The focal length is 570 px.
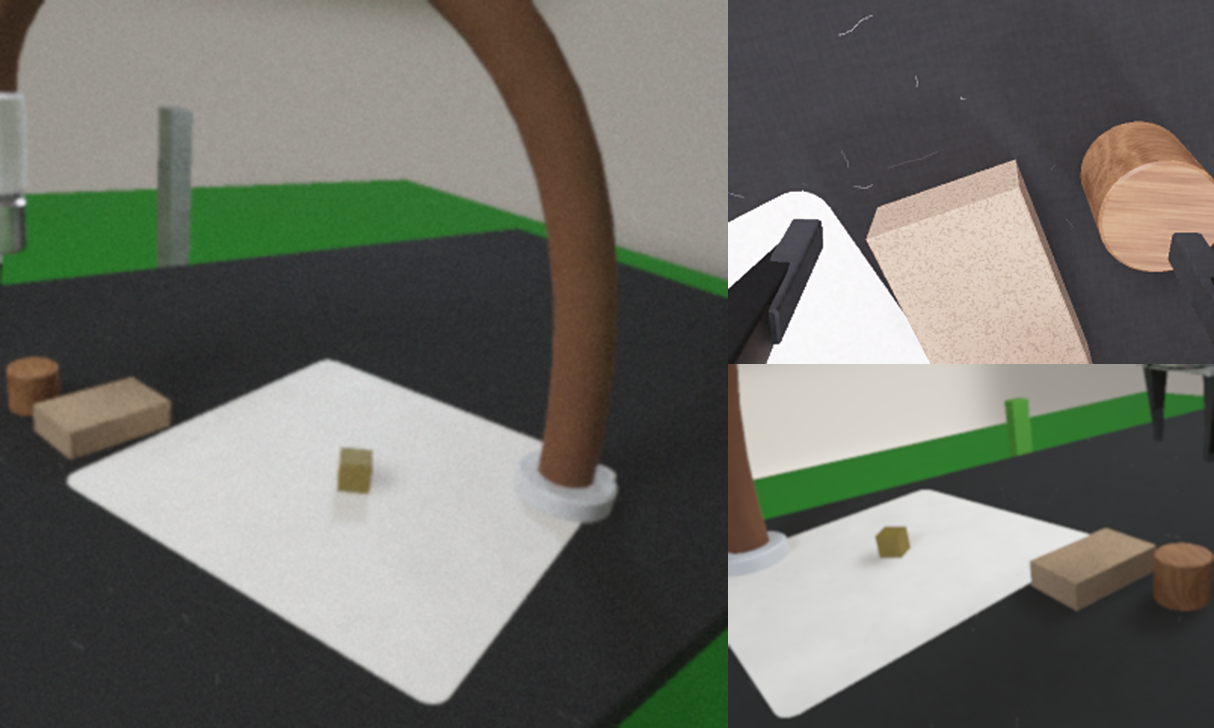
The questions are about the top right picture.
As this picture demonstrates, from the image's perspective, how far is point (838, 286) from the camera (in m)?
0.263

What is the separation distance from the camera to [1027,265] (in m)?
0.225

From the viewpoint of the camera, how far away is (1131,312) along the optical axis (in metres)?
0.267

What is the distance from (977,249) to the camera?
0.223 m

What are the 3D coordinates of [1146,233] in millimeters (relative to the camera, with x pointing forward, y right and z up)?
(203, 62, -18)

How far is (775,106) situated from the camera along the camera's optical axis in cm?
22.8

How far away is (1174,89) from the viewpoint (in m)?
0.222

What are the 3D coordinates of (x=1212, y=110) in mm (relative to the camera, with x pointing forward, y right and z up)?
(225, 97, 28)

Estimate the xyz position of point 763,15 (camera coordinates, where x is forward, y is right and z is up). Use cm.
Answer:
(21.2, -7.8, 6.3)

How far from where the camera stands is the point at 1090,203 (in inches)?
8.48

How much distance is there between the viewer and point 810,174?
24.1 centimetres

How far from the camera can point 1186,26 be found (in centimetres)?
21.1
